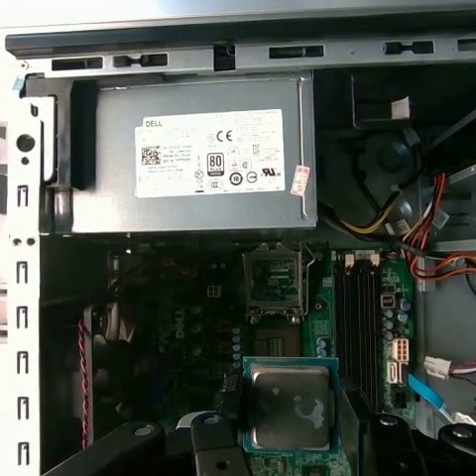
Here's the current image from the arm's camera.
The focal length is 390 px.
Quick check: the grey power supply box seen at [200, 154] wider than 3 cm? yep
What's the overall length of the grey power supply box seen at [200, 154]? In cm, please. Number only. 11
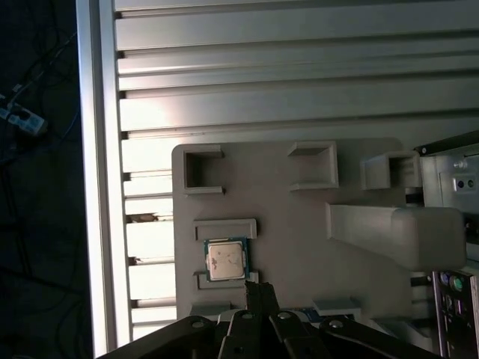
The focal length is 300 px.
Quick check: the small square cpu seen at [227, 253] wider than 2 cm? yep
